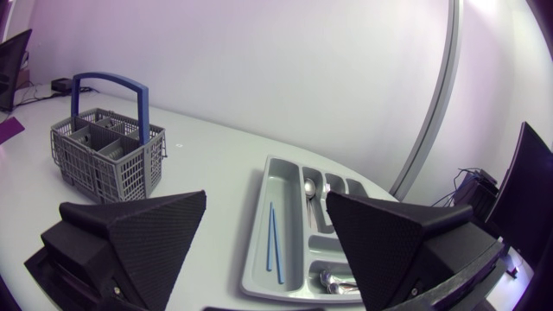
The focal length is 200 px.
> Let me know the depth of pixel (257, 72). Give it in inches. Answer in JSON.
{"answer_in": 28.1}
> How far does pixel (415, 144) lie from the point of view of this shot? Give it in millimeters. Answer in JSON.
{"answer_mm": 575}
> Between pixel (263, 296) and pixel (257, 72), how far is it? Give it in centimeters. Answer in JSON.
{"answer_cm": 70.2}
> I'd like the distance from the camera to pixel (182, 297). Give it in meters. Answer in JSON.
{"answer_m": 0.177}
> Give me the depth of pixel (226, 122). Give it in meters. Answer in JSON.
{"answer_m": 0.795}
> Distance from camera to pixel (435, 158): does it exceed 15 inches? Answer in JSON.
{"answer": true}
